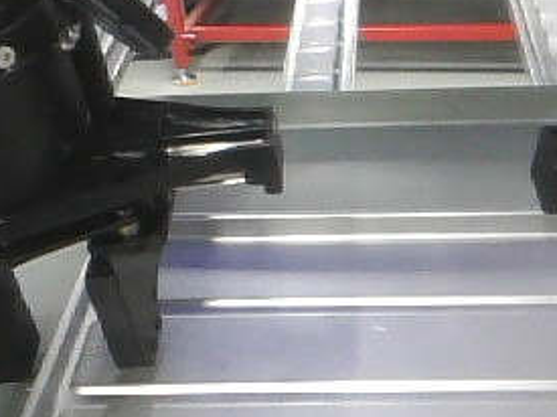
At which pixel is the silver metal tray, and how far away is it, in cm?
(292, 355), 35.6 cm
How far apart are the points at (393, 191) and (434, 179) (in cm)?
2.0
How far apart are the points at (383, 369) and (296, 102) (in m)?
0.189
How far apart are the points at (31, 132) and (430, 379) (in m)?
0.158
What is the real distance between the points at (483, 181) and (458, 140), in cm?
3.9
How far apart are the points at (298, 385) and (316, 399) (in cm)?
0.9
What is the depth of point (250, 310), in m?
0.376
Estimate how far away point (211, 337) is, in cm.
36.3
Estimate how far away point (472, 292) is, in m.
0.382
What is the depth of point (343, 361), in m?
0.352
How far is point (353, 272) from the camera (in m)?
0.394
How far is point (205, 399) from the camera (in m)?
0.338
